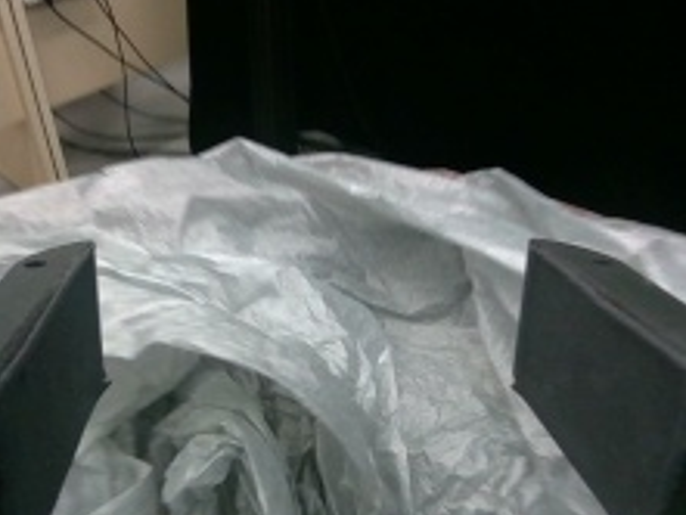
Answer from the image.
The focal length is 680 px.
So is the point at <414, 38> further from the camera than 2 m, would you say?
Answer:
no
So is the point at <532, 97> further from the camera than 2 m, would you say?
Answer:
no
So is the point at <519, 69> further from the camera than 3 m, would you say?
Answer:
no
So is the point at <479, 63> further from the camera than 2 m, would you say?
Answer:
no
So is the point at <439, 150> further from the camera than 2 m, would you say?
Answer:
no
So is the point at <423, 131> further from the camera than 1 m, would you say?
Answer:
yes
